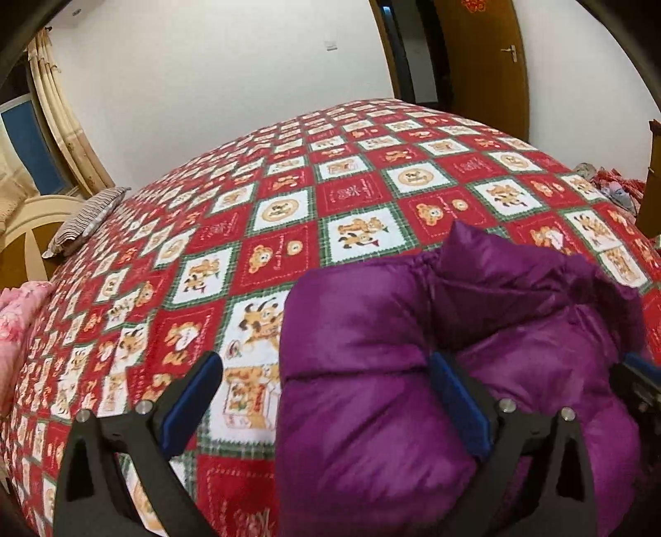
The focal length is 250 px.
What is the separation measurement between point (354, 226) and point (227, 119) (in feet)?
5.364

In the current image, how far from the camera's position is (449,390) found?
84 millimetres

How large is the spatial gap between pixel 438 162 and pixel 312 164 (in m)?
0.225

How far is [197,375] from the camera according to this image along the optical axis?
86 millimetres

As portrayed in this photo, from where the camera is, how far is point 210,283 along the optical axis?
0.258 meters

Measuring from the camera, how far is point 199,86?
3.701 feet

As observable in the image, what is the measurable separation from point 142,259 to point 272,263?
11.29 inches

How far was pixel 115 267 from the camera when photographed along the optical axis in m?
0.383

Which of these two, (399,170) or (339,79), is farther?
(339,79)

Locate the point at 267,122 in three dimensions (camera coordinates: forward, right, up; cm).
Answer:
(146.3, -38.9, 108.1)

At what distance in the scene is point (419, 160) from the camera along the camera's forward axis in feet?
1.170

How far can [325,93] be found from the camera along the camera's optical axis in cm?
144.4

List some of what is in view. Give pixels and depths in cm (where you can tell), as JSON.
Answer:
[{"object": "red patchwork bedspread", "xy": [289, 198], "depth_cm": 35.1}, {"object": "striped pillow", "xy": [87, 219]}]

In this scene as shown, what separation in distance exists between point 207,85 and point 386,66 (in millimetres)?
1319

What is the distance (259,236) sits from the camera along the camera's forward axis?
29.9 centimetres

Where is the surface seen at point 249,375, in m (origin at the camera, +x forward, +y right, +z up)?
(0.170, -0.054, -0.069)

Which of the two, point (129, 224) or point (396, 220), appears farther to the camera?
point (129, 224)

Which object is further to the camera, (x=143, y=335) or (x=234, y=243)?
(x=234, y=243)
